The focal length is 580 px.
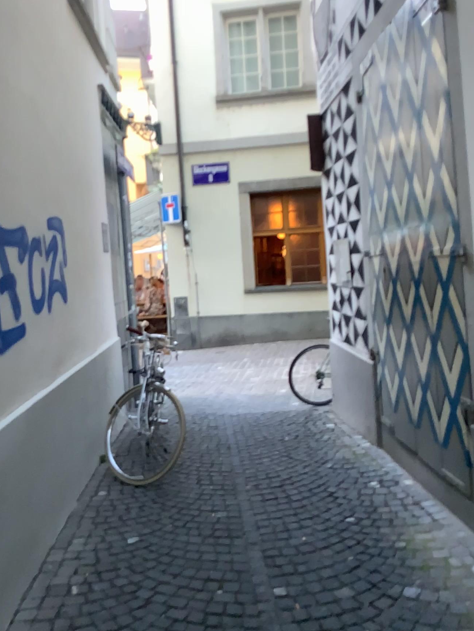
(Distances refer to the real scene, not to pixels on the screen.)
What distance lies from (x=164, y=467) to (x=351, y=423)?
5.25 feet

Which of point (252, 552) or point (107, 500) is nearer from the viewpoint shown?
point (252, 552)

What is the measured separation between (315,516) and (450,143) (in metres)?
2.10

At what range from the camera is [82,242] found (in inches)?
172

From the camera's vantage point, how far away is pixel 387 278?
12.5 feet

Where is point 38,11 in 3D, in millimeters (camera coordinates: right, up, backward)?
(-1179, 1805, -3368)

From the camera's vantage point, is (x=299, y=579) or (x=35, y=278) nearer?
(x=299, y=579)

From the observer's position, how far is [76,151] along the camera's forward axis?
14.5 ft

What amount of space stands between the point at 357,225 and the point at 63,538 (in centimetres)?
294

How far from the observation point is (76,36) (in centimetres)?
468

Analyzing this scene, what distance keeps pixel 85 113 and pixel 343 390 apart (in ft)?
10.5

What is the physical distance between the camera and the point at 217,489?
3786 mm

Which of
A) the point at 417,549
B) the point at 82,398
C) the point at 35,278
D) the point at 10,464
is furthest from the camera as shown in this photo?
the point at 82,398

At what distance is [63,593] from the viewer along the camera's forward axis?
2514mm

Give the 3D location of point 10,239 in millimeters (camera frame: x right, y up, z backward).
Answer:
(-1069, 360, -2710)

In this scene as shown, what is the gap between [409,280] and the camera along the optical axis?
340 cm

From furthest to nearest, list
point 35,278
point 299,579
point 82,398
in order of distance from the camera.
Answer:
1. point 82,398
2. point 35,278
3. point 299,579

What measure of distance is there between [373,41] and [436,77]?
3.48ft

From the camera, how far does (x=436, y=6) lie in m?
2.62

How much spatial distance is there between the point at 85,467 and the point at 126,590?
4.90 ft

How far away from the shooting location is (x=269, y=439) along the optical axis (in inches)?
191

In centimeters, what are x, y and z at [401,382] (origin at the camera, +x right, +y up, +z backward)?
(105, -43, -372)
